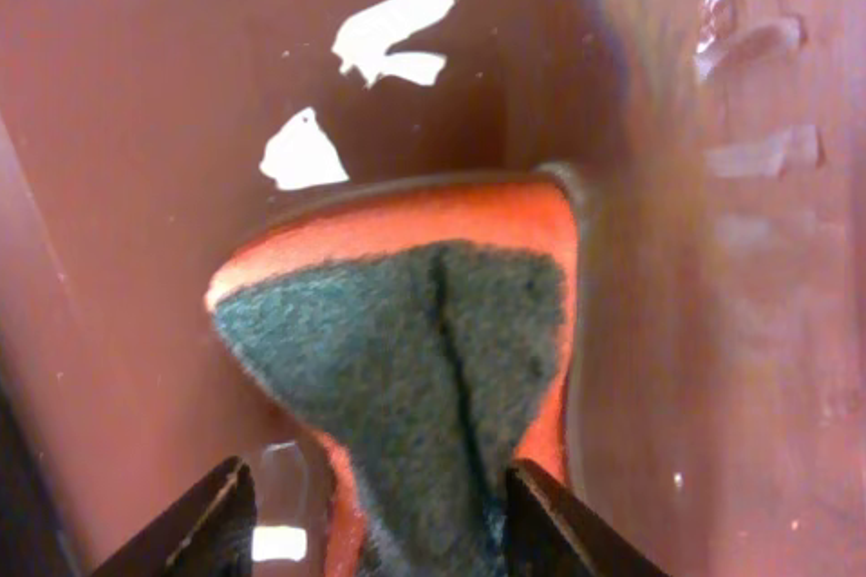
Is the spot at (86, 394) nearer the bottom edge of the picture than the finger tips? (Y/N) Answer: N.
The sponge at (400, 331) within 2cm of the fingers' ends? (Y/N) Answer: N.
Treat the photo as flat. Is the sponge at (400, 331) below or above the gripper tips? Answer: Above.
